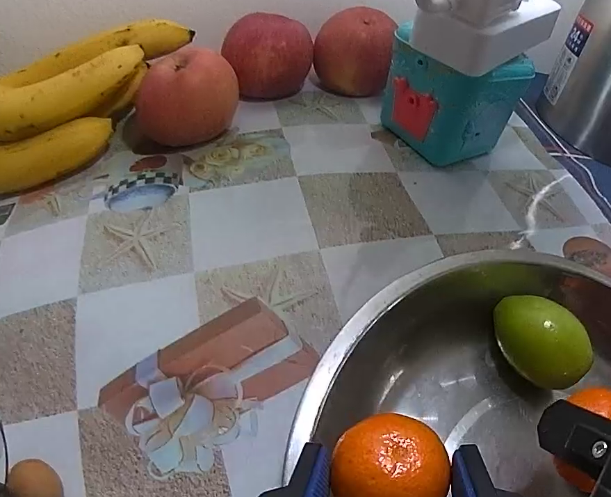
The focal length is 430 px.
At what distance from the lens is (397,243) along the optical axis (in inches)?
9.18

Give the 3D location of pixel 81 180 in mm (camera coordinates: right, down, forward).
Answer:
(-157, -54, 269)

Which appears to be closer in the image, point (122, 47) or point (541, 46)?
point (122, 47)

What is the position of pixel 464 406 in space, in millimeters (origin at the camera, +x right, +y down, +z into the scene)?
(71, 70, 173)

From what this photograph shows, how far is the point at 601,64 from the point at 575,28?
0.148ft

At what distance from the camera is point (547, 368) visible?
16.0 centimetres

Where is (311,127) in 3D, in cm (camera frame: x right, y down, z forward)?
(0.2, -9.0, 30.8)

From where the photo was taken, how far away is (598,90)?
0.990 ft

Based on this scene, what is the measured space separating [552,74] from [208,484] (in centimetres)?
43.5

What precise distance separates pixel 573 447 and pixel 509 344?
8.0cm

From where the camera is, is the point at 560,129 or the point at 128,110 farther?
the point at 560,129

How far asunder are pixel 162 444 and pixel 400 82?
254 mm

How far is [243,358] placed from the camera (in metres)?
0.187

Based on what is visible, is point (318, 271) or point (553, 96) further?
point (553, 96)

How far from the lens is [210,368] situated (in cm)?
18.3

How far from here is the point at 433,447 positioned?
104 mm

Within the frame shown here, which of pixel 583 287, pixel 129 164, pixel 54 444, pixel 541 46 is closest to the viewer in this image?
pixel 54 444

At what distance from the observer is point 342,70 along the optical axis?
324 millimetres

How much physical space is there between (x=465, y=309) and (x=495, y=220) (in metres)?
0.092

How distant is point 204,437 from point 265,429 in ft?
0.088

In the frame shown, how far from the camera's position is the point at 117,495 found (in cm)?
14.5

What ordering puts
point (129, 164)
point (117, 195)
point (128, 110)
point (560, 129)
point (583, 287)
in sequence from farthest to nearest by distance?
point (560, 129) > point (128, 110) > point (129, 164) > point (117, 195) > point (583, 287)

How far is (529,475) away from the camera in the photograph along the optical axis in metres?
0.151
